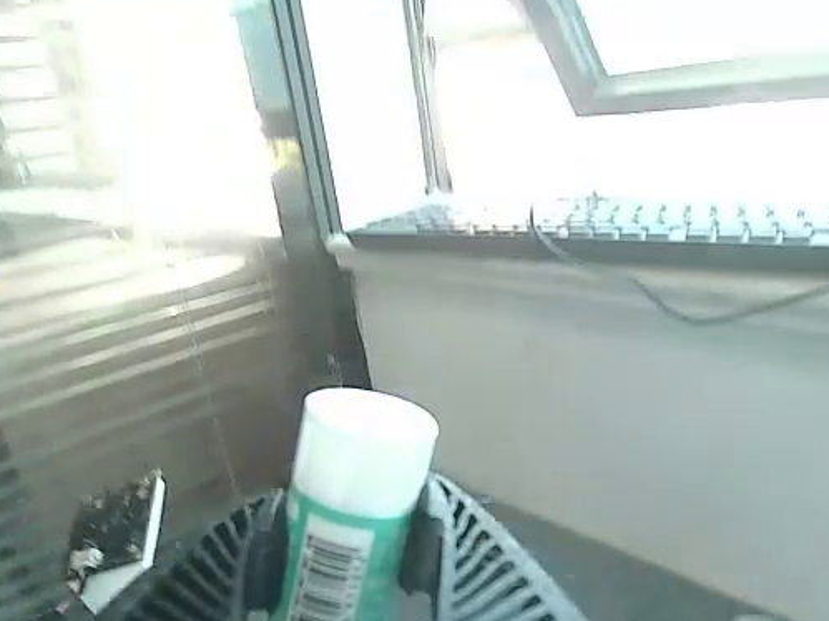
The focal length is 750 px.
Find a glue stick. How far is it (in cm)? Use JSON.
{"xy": [331, 570], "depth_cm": 11.9}
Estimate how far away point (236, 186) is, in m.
0.733
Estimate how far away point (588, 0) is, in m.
0.871
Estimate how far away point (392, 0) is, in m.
0.778
